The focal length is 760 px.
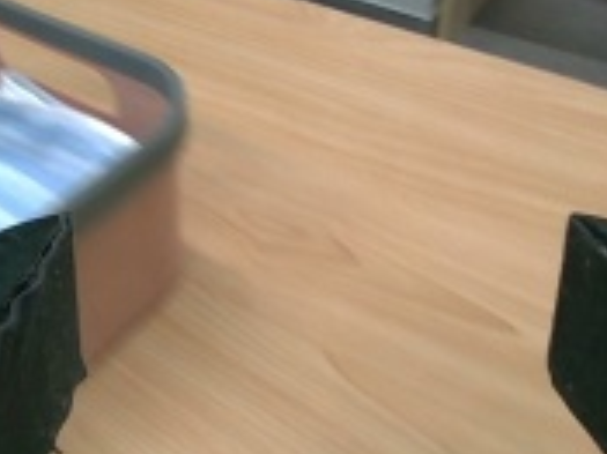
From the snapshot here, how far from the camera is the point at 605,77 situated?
1461 mm

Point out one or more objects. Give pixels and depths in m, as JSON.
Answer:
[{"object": "basin", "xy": [150, 147], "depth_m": 0.243}]

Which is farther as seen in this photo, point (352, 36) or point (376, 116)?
point (352, 36)

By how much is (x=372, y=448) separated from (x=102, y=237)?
11.8 centimetres

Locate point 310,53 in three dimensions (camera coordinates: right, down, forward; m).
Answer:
(0.003, -0.103, 0.448)

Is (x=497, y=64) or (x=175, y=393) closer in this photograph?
(x=175, y=393)

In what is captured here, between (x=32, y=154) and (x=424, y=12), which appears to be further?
(x=424, y=12)

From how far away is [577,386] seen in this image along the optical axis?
0.321 feet

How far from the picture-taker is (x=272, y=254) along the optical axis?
33.0 centimetres

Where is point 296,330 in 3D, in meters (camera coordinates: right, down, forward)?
(-0.003, 0.041, 0.300)

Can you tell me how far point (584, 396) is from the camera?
96 millimetres

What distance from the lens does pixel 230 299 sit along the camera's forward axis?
0.311 meters

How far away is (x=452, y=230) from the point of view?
34.2cm

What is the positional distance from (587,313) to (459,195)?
0.268 metres

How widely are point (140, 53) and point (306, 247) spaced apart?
0.365 ft

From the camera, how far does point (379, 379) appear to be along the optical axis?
0.285m

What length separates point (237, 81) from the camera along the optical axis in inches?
16.83

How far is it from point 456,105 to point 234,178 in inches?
5.17
